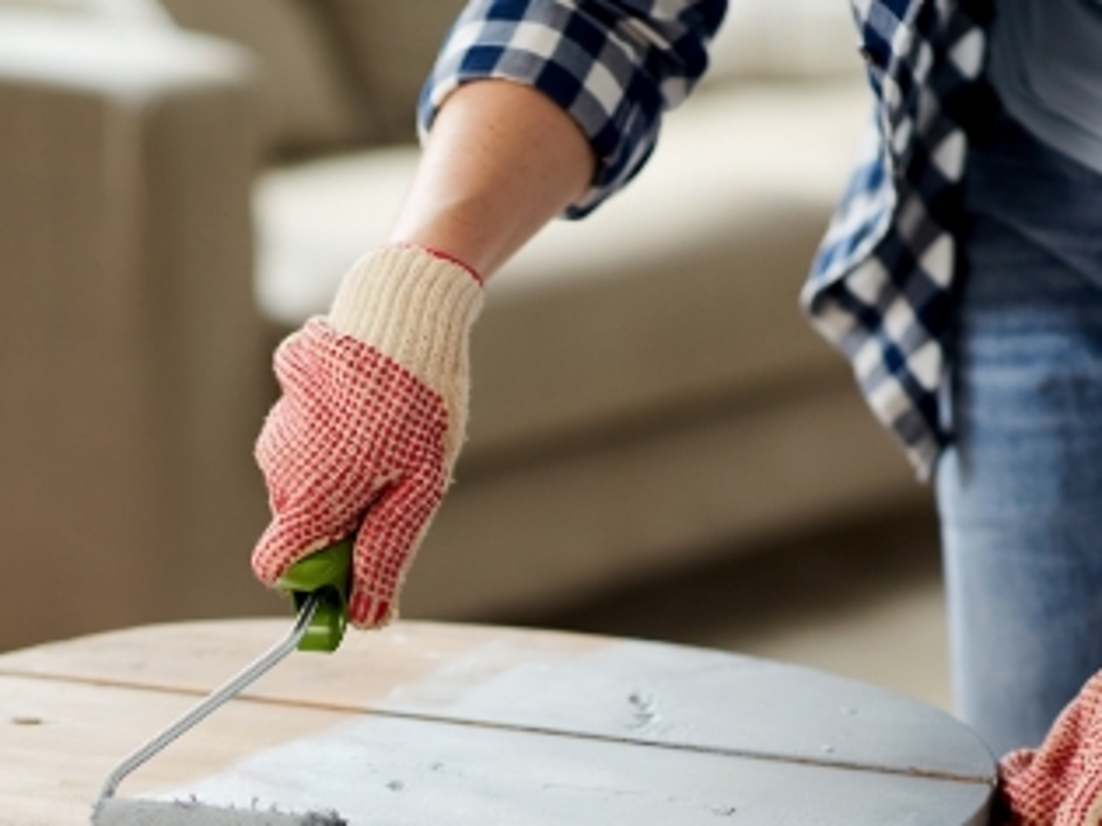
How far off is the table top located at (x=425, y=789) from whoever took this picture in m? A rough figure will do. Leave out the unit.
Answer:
2.0
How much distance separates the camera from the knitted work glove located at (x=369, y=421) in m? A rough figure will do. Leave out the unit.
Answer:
1.9
